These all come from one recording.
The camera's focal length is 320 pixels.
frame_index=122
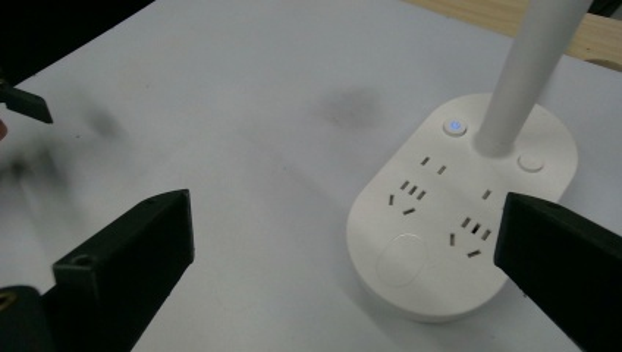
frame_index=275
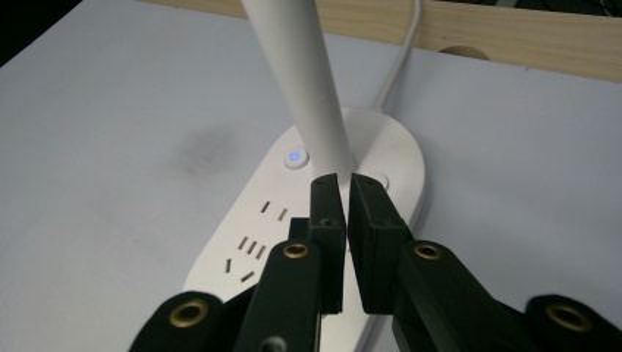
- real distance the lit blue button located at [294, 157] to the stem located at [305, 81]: 8.1 centimeters
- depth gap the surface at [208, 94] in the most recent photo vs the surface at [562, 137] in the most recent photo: 10.1 centimeters
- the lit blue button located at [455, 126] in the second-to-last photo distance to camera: 22.5 centimeters
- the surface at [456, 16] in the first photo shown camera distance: 36.0 centimeters
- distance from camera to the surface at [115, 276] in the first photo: 6.1 centimeters
